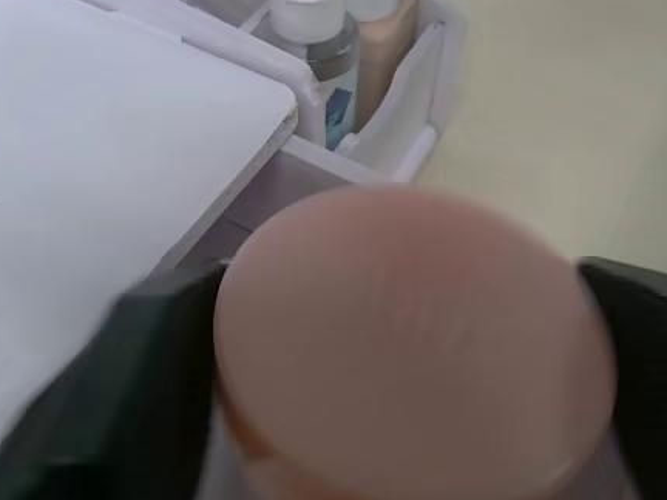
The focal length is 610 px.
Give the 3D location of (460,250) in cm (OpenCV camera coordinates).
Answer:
(1.9, 0.0, 9.1)

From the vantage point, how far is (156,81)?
0.131m

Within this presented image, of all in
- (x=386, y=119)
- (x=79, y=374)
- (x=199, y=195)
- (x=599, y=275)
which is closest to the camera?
(x=79, y=374)

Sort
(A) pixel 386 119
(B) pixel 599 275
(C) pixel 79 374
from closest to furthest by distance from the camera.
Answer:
1. (C) pixel 79 374
2. (B) pixel 599 275
3. (A) pixel 386 119

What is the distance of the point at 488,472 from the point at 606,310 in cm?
3.3

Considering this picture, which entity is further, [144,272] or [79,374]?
[144,272]

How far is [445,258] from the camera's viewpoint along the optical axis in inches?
3.53

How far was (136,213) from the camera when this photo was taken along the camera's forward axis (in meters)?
0.112

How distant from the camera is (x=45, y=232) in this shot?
0.355 ft

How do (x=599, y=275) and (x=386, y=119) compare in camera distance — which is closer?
(x=599, y=275)

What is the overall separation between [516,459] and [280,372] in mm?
30

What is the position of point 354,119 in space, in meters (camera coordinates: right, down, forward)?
(0.007, -0.047, 0.214)

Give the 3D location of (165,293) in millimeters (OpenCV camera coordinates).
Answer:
(-22, 6, 81)

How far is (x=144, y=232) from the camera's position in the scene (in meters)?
0.109

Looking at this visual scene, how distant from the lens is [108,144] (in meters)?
0.120

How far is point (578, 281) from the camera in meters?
0.090

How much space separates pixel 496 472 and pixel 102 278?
0.070 metres

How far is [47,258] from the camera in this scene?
105 millimetres

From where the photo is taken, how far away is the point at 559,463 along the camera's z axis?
71 mm

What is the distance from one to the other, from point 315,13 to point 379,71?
0.183 ft

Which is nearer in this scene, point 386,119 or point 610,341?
point 610,341

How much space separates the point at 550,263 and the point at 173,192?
0.069 metres

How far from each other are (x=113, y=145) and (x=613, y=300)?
3.74 inches
